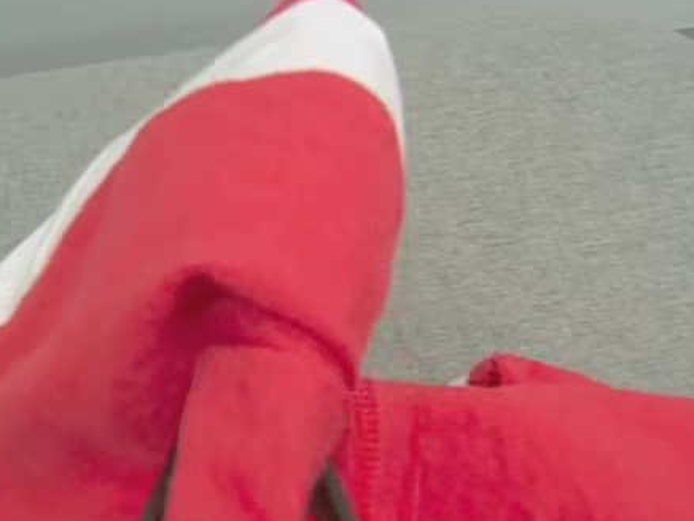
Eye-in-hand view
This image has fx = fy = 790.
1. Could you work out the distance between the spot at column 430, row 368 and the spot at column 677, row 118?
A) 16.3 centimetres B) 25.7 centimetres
A
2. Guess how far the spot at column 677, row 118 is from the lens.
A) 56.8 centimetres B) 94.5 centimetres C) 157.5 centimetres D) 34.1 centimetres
D
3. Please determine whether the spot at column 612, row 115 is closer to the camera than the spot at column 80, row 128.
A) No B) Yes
A
